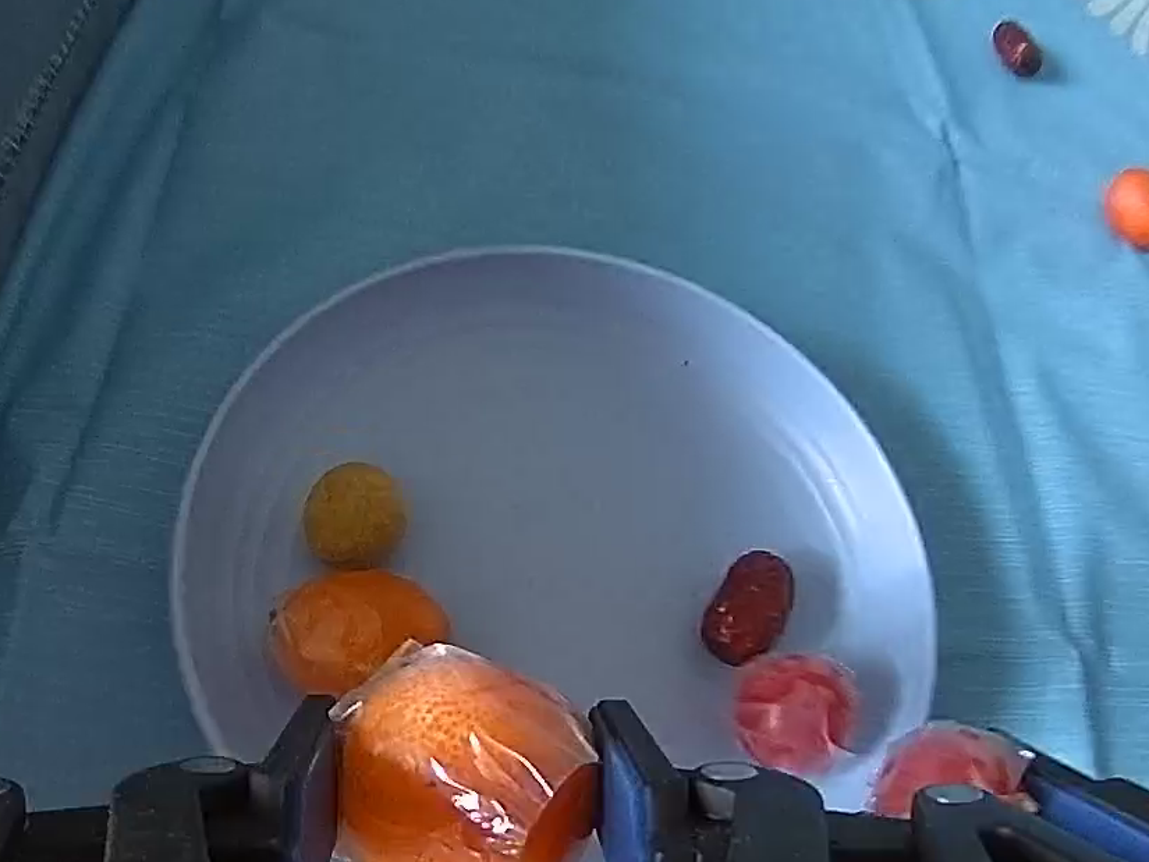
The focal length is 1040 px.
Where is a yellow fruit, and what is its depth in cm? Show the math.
Position in the image: (353, 514)
Opposite edges: (301, 515), (408, 515)
Size in the image = 408 - 301 = 107 px
Physical size ~ 2.7 cm
Distance from the camera = focal length * physical size / size in the image = 1040 * 2.7 / 107 = 26.2 cm
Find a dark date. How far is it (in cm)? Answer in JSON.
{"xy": [747, 609], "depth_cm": 26.0}
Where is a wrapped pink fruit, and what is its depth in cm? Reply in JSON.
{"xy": [797, 705], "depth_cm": 24.2}
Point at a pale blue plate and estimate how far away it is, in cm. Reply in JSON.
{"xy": [570, 405], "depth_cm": 29.3}
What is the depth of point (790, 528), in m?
0.28
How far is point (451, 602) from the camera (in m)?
0.26
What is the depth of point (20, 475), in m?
0.26
